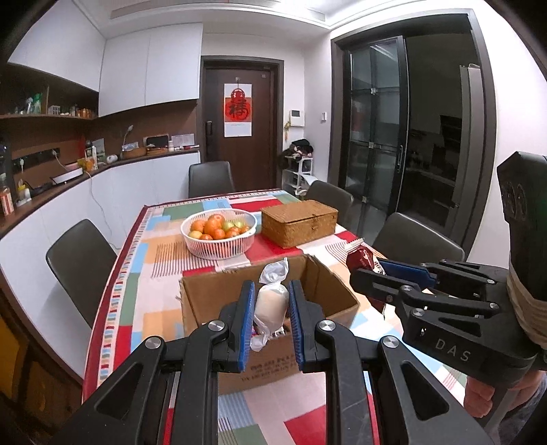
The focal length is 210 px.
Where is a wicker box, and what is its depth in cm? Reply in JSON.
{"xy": [291, 224], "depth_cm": 65.6}
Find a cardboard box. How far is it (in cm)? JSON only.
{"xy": [205, 292], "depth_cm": 33.3}
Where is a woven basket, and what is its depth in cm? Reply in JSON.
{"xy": [223, 249], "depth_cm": 60.4}
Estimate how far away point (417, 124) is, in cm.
110.5
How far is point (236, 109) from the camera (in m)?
2.155
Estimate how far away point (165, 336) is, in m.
0.361
